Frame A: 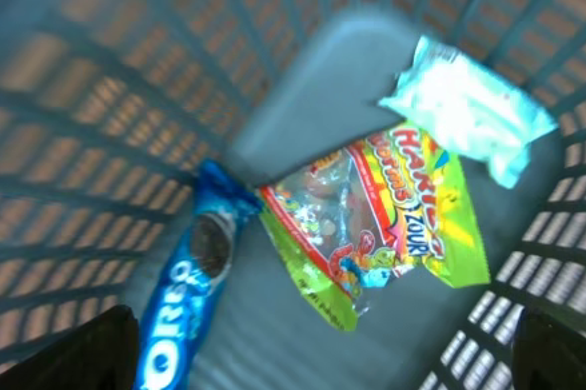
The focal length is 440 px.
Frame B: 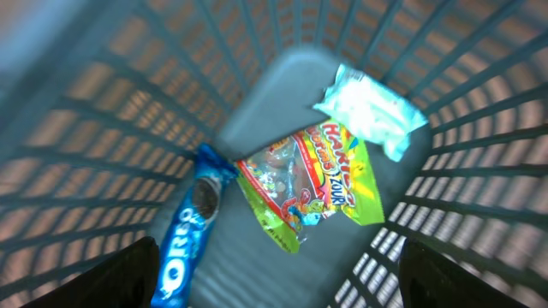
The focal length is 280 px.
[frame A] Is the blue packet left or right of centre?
left
